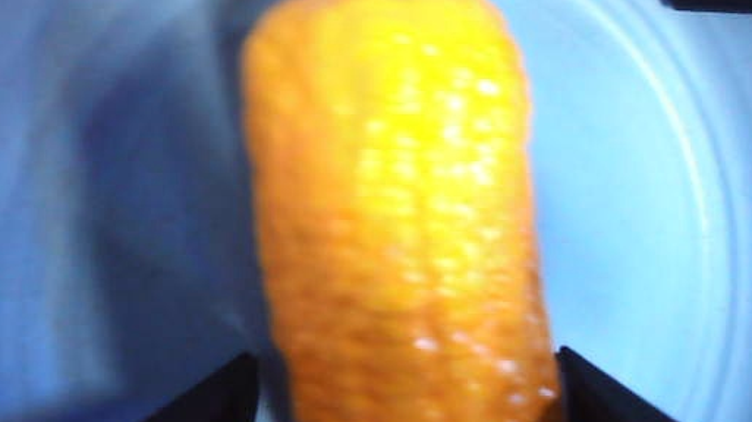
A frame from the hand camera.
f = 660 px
Measured at the fingertips, my distance to the corn at (386, 87) is 5.5 centimeters.
With respect to the fingers, the plate at (96, 287) is located on the left.
To point right at the plate at (96, 287), the image-frame shift for the gripper is up.
